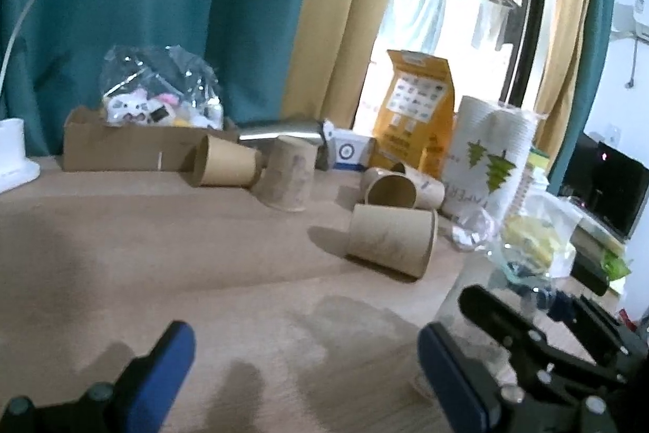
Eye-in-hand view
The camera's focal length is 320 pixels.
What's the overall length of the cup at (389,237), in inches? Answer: 3.4 inches.
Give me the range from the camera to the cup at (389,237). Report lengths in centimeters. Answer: 31.8 centimeters.
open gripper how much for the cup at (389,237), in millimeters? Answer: 62 millimeters.
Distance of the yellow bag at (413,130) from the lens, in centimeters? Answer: 53.3 centimeters.
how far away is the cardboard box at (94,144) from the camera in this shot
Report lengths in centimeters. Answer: 35.6 centimeters.
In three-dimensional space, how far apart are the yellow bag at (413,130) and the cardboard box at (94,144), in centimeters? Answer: 51.5 centimeters.
